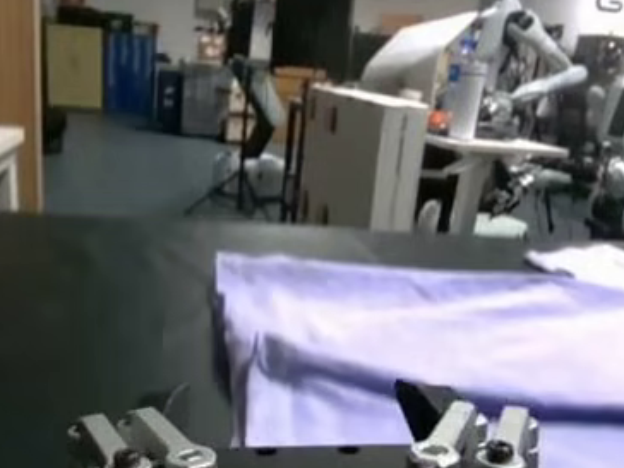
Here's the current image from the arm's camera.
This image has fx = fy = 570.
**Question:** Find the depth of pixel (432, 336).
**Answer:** around 0.4 m

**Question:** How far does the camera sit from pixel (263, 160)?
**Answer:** around 3.9 m

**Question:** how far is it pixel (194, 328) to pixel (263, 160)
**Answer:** around 3.6 m

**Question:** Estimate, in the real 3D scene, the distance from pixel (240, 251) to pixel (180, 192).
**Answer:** around 3.5 m

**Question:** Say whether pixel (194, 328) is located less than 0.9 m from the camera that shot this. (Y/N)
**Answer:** Y

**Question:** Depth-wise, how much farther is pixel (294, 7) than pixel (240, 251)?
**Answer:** around 1.7 m

